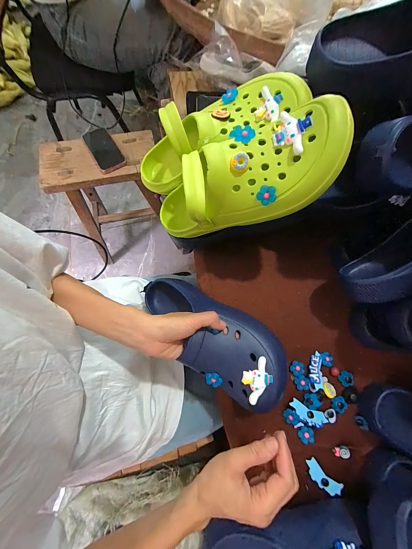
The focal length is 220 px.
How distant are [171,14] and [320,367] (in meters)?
0.960

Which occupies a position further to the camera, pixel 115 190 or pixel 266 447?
pixel 115 190

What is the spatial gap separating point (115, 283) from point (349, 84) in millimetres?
520

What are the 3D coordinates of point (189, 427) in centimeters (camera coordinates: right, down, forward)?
(-3.5, 32.6, 46.2)

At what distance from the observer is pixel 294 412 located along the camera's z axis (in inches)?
14.05

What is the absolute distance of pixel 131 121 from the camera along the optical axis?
1441 millimetres

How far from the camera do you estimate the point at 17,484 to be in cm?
21.0

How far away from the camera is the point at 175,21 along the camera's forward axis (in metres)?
0.612

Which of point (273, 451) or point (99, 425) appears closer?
point (273, 451)

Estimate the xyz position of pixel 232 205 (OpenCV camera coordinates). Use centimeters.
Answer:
(3.7, -9.4, 29.6)

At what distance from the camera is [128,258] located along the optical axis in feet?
3.657

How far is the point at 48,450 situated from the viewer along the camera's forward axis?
0.260 m

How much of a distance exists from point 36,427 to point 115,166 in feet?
2.135

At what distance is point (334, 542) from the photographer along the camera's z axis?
28.2cm

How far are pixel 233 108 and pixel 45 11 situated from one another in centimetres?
108.5

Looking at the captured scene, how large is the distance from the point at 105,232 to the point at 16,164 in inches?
30.02

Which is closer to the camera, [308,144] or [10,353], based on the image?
[10,353]

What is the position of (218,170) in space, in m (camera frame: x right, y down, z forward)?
(0.015, -0.130, 0.270)

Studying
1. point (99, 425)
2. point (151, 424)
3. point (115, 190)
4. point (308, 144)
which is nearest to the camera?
point (308, 144)

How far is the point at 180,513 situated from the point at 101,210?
114.9 centimetres

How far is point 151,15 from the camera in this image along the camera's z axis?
0.692 meters

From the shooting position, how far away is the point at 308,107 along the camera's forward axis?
0.813ft

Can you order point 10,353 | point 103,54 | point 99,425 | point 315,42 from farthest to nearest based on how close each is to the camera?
point 103,54 → point 99,425 → point 315,42 → point 10,353
